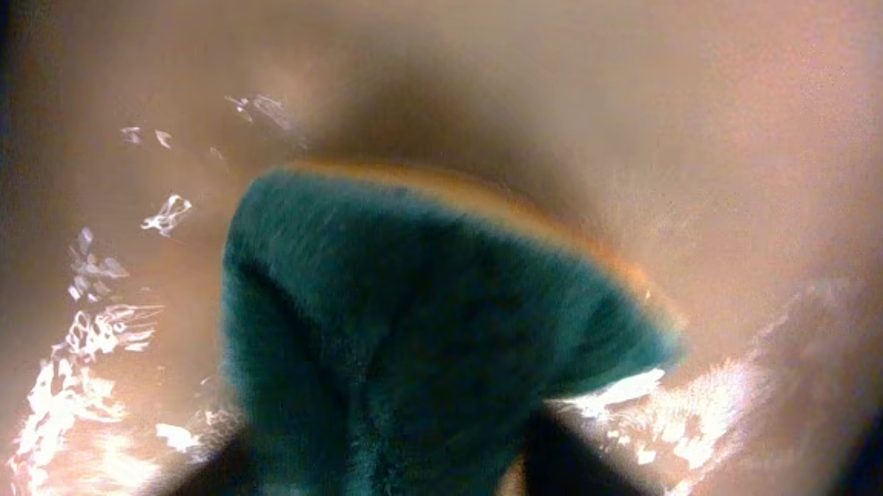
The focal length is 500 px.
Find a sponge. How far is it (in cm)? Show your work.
Location: (426, 312)
Edge pixels: (224, 327), (674, 327)
Size in the image = 674 - 224 = 450 px
Actual size ≈ 8.6 cm
Depth = focal length * actual size / size in the image = 500 * 8.6 / 450 = 9.6 cm
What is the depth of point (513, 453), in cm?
7.2
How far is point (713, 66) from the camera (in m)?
0.09
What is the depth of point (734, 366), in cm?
10.1
